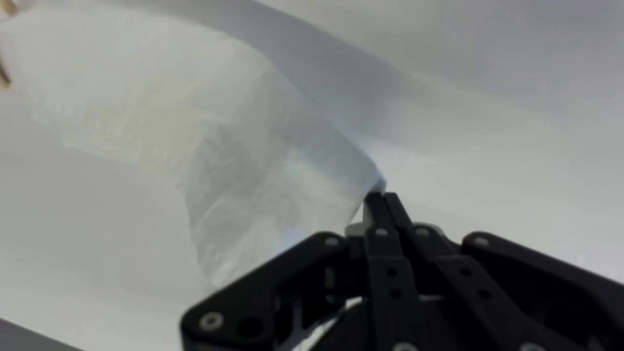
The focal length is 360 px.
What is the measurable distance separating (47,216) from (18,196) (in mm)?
23

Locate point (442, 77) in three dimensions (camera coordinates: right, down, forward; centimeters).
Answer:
(6.4, -4.9, 17.8)

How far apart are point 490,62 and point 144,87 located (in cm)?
17.7

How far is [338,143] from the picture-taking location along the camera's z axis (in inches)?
7.45

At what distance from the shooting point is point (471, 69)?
174 mm

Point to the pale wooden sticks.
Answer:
[8, 8]

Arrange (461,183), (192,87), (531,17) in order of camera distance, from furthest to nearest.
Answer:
(461,183) → (192,87) → (531,17)

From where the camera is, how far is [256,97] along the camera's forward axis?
18.4cm

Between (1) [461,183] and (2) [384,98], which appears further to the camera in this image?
(1) [461,183]

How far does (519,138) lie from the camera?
0.196 meters

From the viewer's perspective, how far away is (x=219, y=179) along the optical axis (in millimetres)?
207

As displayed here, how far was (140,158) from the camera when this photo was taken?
0.218 metres

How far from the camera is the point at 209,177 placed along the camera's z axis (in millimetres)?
209

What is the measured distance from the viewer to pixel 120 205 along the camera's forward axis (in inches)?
10.04

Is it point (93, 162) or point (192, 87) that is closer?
point (192, 87)

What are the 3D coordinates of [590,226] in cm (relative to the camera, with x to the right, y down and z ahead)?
(17.9, 3.2, 23.3)

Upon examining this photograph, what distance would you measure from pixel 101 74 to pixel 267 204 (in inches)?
4.40

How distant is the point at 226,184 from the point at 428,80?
0.404ft

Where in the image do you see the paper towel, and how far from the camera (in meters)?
(234,146), 0.197 meters
